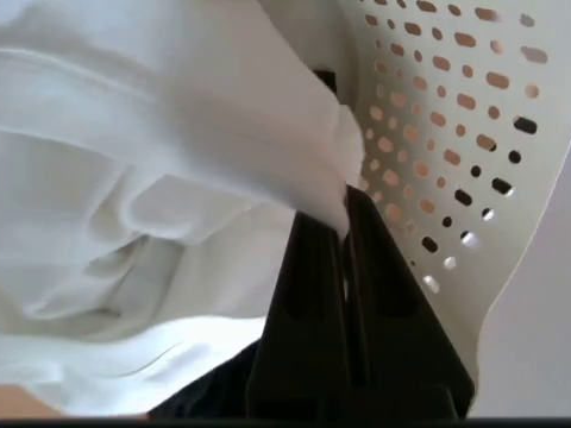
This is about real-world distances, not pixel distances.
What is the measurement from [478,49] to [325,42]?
0.677ft

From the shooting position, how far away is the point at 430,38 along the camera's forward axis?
1.417 feet

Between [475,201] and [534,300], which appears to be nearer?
[475,201]

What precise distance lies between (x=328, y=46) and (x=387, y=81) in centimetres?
9.2

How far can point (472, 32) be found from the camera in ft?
1.231

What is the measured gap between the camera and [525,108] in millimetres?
367

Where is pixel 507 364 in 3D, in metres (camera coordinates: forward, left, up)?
(0.684, -0.404, -0.274)

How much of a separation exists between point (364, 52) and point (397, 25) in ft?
0.249

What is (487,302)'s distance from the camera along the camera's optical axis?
40.7 centimetres

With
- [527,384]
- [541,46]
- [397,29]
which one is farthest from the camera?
[527,384]

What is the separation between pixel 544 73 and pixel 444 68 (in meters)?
0.122

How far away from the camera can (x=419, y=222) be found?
487 millimetres

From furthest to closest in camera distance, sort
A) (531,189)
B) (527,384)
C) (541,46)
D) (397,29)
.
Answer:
(527,384)
(397,29)
(531,189)
(541,46)

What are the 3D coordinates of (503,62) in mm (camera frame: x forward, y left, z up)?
(364, -211, 147)

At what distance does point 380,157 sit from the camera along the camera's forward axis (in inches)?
21.42

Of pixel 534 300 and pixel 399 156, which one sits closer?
pixel 399 156

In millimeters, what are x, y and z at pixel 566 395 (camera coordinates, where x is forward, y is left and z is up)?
(610, -462, -298)

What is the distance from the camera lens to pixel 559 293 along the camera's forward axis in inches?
26.23

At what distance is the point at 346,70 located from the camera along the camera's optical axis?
1.795ft

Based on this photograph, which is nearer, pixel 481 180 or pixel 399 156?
pixel 481 180

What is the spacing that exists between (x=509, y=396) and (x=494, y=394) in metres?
0.026

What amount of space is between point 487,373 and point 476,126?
0.502m

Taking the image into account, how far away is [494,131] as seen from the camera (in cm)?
40.8
